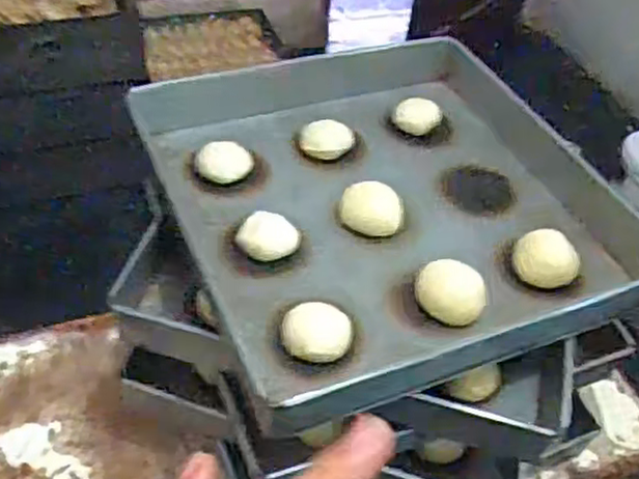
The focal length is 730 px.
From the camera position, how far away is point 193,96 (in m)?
0.785

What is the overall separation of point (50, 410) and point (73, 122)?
1.497 meters

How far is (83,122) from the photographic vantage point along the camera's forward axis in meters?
2.164

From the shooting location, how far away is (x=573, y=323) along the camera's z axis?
2.120 ft

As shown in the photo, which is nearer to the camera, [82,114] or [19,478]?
[19,478]

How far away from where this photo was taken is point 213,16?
2.768m

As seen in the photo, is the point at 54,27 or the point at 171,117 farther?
the point at 54,27

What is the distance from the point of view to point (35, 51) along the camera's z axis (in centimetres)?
206.6

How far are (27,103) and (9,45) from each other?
16.5 centimetres

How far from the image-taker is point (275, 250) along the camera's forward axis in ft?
2.231

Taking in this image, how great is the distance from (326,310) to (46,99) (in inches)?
68.83

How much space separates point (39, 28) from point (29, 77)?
0.468 ft

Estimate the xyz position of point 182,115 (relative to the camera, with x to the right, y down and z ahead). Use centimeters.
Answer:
(-14.7, -13.2, 77.4)

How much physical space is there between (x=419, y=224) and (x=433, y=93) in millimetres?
233

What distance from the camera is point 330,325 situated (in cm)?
62.5

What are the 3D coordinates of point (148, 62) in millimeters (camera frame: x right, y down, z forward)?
(-592, -613, 2513)

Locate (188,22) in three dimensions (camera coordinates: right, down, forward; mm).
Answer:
(-491, -812, 2712)

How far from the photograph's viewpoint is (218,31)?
269.4 centimetres

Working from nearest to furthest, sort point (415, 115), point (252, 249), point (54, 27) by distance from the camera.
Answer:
point (252, 249), point (415, 115), point (54, 27)

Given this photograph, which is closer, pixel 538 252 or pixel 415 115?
pixel 538 252

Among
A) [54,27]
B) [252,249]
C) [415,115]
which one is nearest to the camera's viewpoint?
[252,249]

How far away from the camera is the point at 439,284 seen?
65.4 cm

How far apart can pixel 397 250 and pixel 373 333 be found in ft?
0.385
